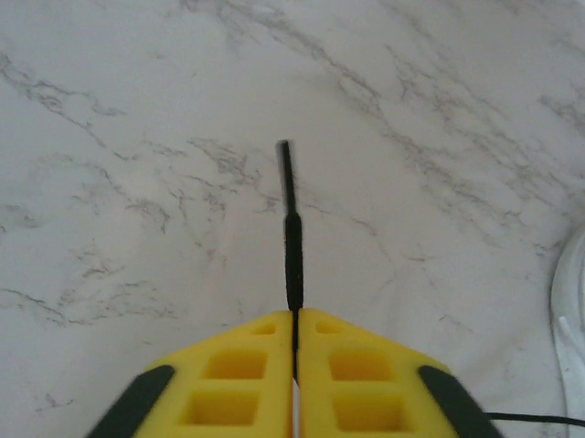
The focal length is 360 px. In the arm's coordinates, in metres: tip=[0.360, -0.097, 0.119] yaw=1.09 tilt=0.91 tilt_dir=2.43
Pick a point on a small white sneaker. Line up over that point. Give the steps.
Small white sneaker: pixel (568, 296)
Spot straight below the gripper: (238, 340)
Offset right in the image ≈ 0.232 m
Offset up in the image ≈ 0.035 m
Image right, in the arm's axes = (cos(yaw), sin(yaw)) = (cos(1.09), sin(1.09)) = (0.462, 0.887)
Image up, in the arm's axes = (-sin(yaw), cos(yaw)) = (-0.887, 0.462)
Move = offset right × image right + offset up × image up = 0.232 × (0.462, 0.887) + 0.035 × (-0.887, 0.462) = (0.076, 0.222) m
Goal = tip + move = (0.360, -0.097) + (0.076, 0.222) = (0.436, 0.125) m
Length of the move = √(0.076² + 0.222²) = 0.235 m
Lined up already (within 0.02 m)? 0.235 ≥ 0.02, so no
